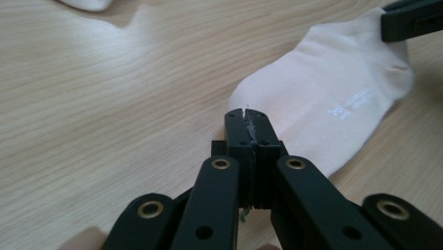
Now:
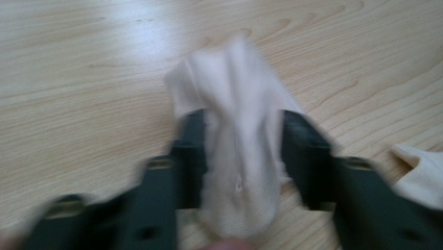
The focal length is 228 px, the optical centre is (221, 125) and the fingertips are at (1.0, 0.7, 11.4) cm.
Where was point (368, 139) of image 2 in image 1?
[272, 45]
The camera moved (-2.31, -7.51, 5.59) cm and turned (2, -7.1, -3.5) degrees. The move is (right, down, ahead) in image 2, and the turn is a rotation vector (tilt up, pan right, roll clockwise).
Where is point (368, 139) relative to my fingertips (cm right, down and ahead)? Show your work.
Same point in image 1: (272, 45)
Lens distortion: small
Without the rotation = (272, 45) rotated by (-2, 7.1, 3.5) degrees = (307, 55)
Disparity in y = 55 - 139 = -84 px
Pixels from centre = 55 - 125 = -70 px
Depth = (focal length · move down - pixels from centre · move ahead) / disparity = (228 · (-7.51) - (-70) · 5.59) / (-84) = (-1712.28 - (-391.3)) / (-84) = -1320.98 / (-84) = 15.7 cm
Right of the camera = (x - centre x) · depth / focal length = (368 - 221) · 15.7 / 228 = 10.1 cm
Down from the camera = (y - centre y) · depth / focal length = (139 - 125) · 15.7 / 228 = 1.0 cm
From the fingertips = (right, down, depth) - fingertips = (10.1, 1.0, 15.7) - (1.0, 0.7, 11.4) = (9.1, 0.3, 4.3) cm
Between the fingers? no
